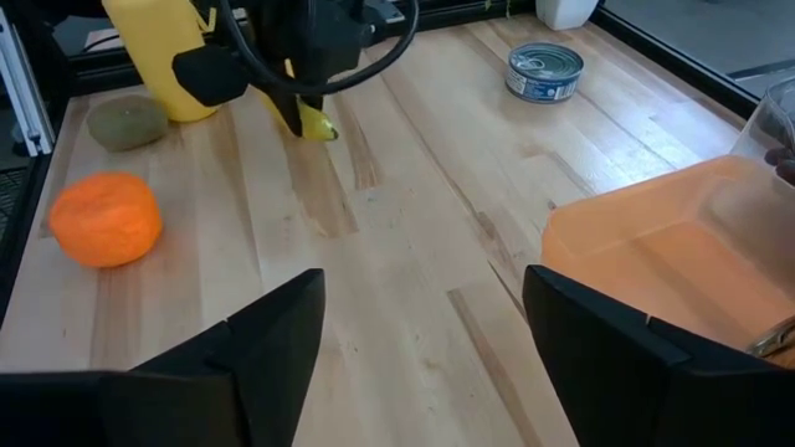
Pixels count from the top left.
To push the blue-labelled metal tin at (544,66) off the farther of the photo's left and right edges, which side of it do I poke, right or left?
right

Swinging the camera right or left would put the blue-labelled metal tin at (544,66) closer to the centre of view. Which is it?
right

